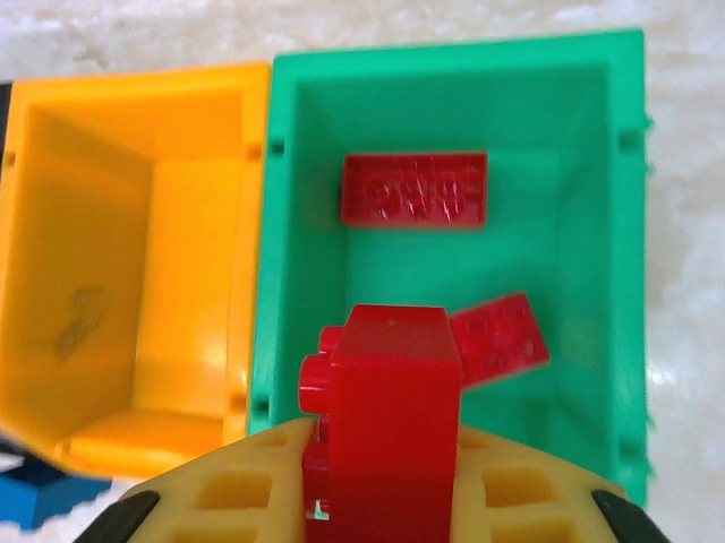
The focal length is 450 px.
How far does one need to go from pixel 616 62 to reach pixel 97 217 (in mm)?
229

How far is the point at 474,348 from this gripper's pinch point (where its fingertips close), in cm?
10.7

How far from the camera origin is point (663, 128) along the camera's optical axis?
0.199m

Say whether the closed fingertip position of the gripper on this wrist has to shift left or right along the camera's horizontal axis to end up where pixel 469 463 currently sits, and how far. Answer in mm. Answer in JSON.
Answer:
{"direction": "right", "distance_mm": 16}

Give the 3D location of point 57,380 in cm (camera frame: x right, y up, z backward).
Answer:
(-14.1, -4.8, -20.3)

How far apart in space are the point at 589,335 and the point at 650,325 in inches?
2.70

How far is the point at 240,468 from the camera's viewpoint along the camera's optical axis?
70 mm

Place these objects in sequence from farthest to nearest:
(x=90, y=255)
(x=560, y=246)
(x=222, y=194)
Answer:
(x=222, y=194) → (x=90, y=255) → (x=560, y=246)

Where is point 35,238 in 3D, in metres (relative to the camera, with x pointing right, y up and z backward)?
(-0.141, 0.017, -0.191)

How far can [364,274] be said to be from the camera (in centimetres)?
22.2

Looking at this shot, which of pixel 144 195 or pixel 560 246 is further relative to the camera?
pixel 144 195

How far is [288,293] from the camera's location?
0.153m

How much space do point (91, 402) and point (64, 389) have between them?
0.060 ft

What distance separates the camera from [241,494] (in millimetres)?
70

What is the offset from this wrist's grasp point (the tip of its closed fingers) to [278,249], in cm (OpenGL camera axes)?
(-2.9, 4.4, -5.8)

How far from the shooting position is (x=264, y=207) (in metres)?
0.154

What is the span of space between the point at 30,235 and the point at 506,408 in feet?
0.729

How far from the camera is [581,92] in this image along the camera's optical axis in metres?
0.147

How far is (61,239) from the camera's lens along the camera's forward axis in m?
0.202

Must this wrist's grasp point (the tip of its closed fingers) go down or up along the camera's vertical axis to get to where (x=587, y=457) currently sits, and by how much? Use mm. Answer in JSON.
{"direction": "down", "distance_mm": 24}

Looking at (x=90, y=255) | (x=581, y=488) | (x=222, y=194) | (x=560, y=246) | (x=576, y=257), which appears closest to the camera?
(x=581, y=488)

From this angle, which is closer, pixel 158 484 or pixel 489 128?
pixel 158 484

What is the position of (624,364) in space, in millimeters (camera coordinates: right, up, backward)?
(75, -25, -126)

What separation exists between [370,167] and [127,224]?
0.454 ft

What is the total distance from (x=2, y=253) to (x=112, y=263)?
0.052m

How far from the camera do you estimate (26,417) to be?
190 millimetres

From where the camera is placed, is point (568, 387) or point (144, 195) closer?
point (568, 387)
